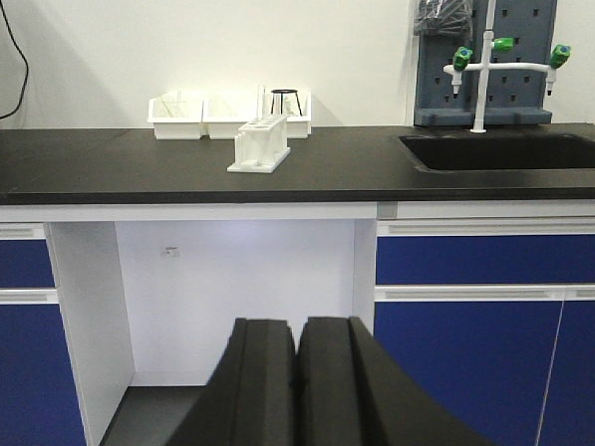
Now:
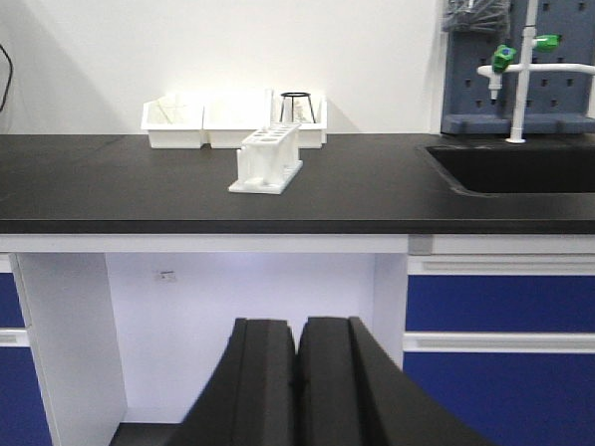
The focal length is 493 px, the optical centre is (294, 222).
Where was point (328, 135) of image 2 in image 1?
[313, 128]
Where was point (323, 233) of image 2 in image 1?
[307, 201]
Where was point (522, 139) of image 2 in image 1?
[484, 130]
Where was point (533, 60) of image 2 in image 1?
[494, 59]
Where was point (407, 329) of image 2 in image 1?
[377, 282]
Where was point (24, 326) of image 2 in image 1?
[54, 285]
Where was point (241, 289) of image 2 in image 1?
[238, 262]
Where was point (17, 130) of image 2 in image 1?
[33, 125]
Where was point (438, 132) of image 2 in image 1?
[411, 125]
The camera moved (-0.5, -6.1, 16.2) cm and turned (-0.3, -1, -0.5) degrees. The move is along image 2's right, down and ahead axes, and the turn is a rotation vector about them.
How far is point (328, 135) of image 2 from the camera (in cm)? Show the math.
Match in image 1: (313, 128)
Lens distortion: small
Corrected for the turn = (313, 128) rotated by (0.3, 1, 0.5) degrees = (322, 125)
Parallax in y = 125 − 135 = -10 px
Pixels from centre = 125 − 222 = -97 px
Depth = (focal length × move down − pixels from centre × move ahead) / parallax = (493 × (-6.1) − (-97) × 16.2) / (-10) = (-3007.3 − (-1571.4)) / (-10) = -1435.9 / (-10) = 143.6 cm
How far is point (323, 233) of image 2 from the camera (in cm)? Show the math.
Match in image 1: (307, 201)
Lens distortion: small
Corrected for the turn = (307, 201) rotated by (0.3, 1, 0.5) degrees = (316, 199)
Parallax in y = 199 − 233 = -34 px
Pixels from centre = 199 − 222 = -23 px
Depth = (focal length × move down − pixels from centre × move ahead) / parallax = (493 × (-6.1) − (-23) × 16.2) / (-34) = (-3007.3 − (-372.6)) / (-34) = -2634.7 / (-34) = 77.5 cm
